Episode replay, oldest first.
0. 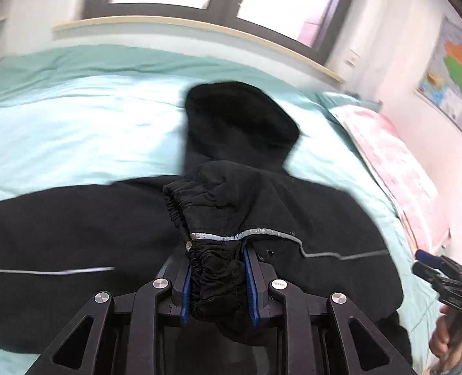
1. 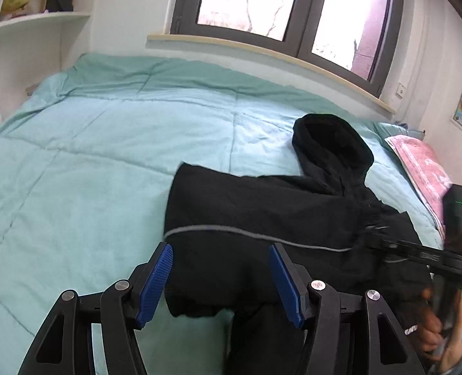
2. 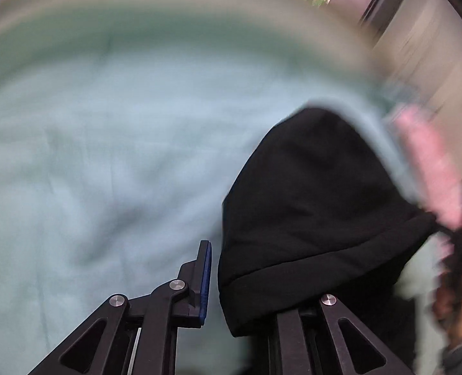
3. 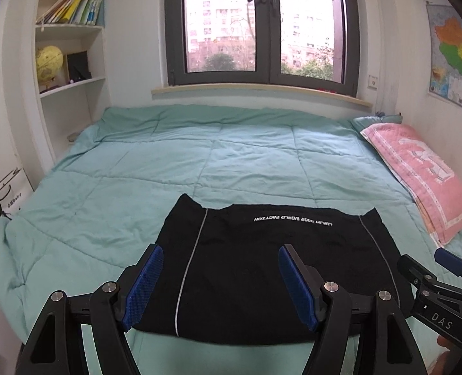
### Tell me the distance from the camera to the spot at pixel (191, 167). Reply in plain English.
The range from the camera to the spot at pixel (191, 167) is 69.1 cm.

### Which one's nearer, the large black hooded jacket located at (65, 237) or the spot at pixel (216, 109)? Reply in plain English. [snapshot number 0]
Depth-wise, of the large black hooded jacket located at (65, 237) and the spot at pixel (216, 109), the nearer is the large black hooded jacket located at (65, 237).

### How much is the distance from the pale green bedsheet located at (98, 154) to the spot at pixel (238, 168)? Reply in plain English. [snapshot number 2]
From the pale green bedsheet located at (98, 154) to the spot at pixel (238, 168) it is 13.2 cm.

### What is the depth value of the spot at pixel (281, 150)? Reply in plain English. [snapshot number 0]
Along the camera's viewing axis, the spot at pixel (281, 150) is 41.1 cm out.

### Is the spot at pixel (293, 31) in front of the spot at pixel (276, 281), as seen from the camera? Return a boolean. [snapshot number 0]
false

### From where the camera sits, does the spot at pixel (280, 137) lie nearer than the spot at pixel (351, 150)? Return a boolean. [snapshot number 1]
false

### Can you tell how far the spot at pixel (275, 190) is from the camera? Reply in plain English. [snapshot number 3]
The depth at the spot at pixel (275, 190) is 60.7 cm.

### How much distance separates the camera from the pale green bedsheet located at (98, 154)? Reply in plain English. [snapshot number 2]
In camera coordinates, the pale green bedsheet located at (98, 154) has a depth of 14.4 cm.

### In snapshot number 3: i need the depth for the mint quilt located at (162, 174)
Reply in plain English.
From the look of it, the mint quilt located at (162, 174) is 65.3 cm from the camera.

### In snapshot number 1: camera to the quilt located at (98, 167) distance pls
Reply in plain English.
From the lens, the quilt located at (98, 167) is about 33.0 cm away.

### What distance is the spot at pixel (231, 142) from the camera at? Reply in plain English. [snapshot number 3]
The photo places the spot at pixel (231, 142) at a depth of 86.7 cm.

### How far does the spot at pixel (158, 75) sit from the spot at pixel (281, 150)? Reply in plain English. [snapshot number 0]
The real-world distance between the spot at pixel (281, 150) and the spot at pixel (158, 75) is approximately 48.8 cm.

